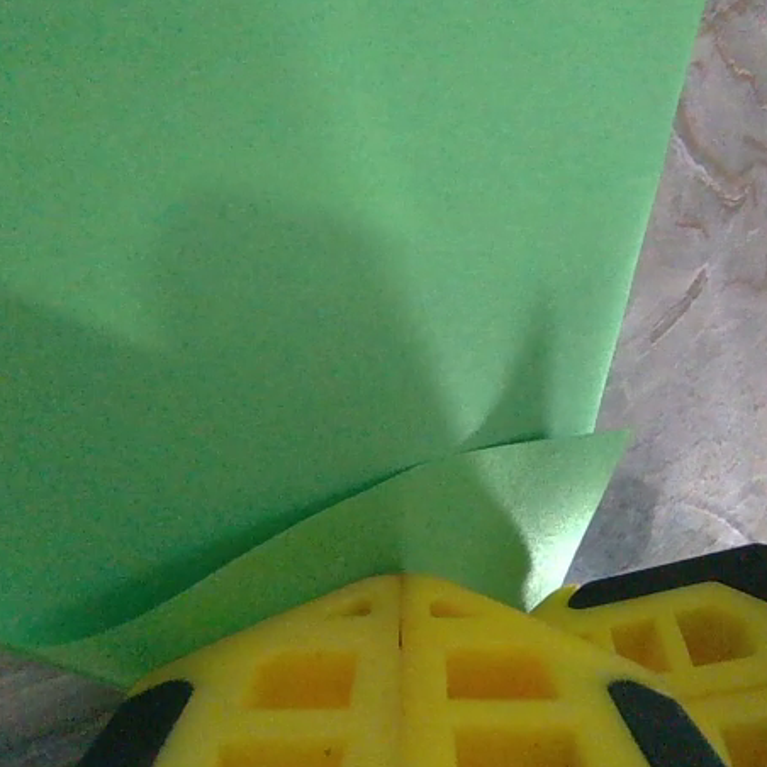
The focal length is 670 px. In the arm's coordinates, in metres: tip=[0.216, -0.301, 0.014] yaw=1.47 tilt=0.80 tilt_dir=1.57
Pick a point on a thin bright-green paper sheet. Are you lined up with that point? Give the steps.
Thin bright-green paper sheet: at (279, 228)
Where the gripper would land if lowered straight down: (388, 609)
Error right in the picture ~ -0.016 m
Error up in the picture ~ 0.056 m
Picture right, in the arm's axes = (cos(yaw), sin(yaw)) = (cos(1.47), sin(1.47)) = (0.101, 0.995)
Picture up, in the arm's axes = (-sin(yaw), cos(yaw)) = (-0.995, 0.101)
Move = error right * picture right + error up * picture up = -0.016 * (0.101, 0.995) + 0.056 * (-0.995, 0.101) = (-0.057, -0.010) m
Goal = tip + move = (0.216, -0.301) + (-0.057, -0.010) = (0.159, -0.311) m
Length of the move = sqrt((-0.057)**2 + (-0.010)**2) = 0.058 m
Lined up (within 0.02 m)? 0.058 >= 0.02, so no
